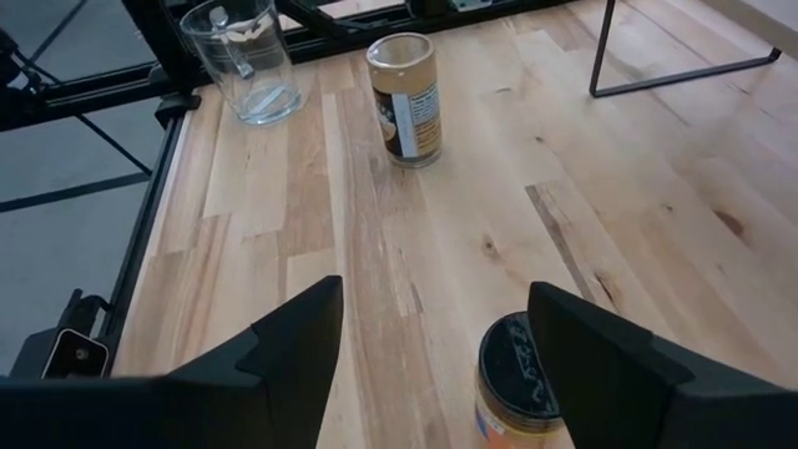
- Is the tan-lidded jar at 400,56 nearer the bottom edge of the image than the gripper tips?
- no
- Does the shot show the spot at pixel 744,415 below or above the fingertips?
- below
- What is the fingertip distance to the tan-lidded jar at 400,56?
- 289 mm
